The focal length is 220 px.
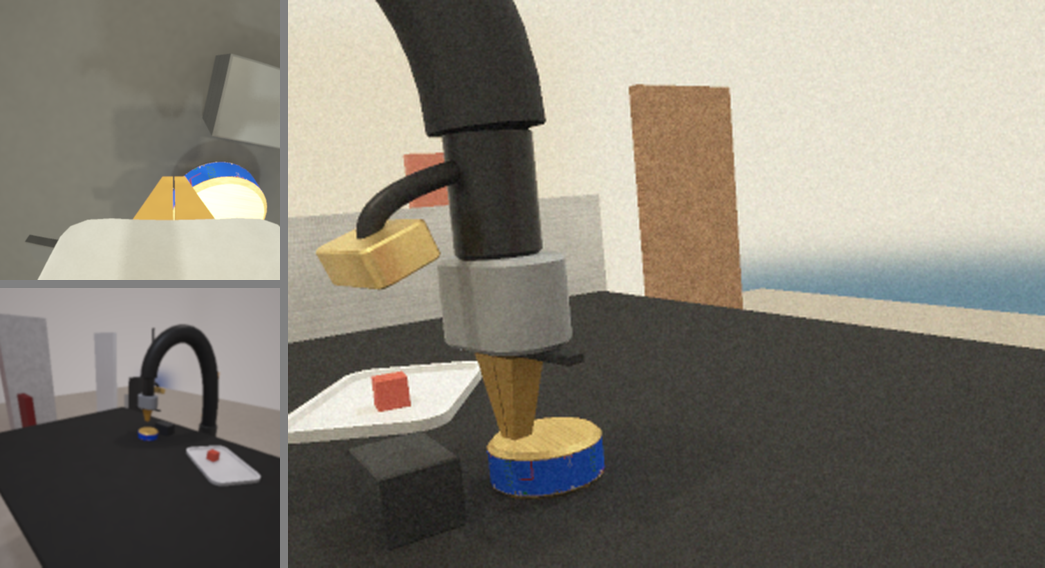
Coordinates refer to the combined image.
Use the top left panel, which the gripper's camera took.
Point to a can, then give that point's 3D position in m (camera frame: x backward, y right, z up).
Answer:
(227, 191), at (-0.155, 0.066, -0.039)

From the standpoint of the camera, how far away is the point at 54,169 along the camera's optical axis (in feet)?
0.689

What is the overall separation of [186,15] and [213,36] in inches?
1.04

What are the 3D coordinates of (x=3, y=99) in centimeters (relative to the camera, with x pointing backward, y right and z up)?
(-19.2, -13.9, 4.0)

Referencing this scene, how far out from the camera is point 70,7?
155mm

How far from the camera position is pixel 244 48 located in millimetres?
149

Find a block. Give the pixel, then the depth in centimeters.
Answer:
(263, 104), 11.7 centimeters

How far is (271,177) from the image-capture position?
0.183 m

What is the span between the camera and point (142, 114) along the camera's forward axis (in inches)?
7.04

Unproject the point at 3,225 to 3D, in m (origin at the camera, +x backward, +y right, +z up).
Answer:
(-0.259, -0.201, -0.118)

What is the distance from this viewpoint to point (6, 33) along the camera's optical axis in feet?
0.552

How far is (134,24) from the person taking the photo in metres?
0.155

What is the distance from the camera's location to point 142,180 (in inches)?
7.90

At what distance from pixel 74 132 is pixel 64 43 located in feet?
0.257
